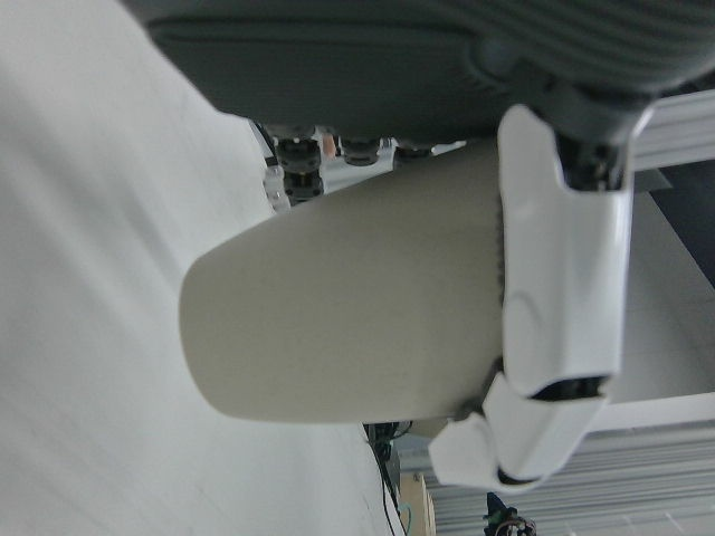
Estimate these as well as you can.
(1) Kindly provide the distance between the surface at 419,37 and the surface at 264,302.
1: 6.8 cm 2: 14.8 cm
Solution: 1
(2) Compared with the surface at 385,34, is the surface at 264,302 closer to the camera?
1: Yes 2: No
Solution: 2
(3) What is the distance between the camera and the surface at 370,49?
1: 3.7 cm 2: 1.8 cm 3: 7.6 cm 4: 15.7 cm
Solution: 3
(4) Estimate the distance from the camera to the surface at 170,180.
1: 32.9 cm 2: 61.6 cm
Solution: 1
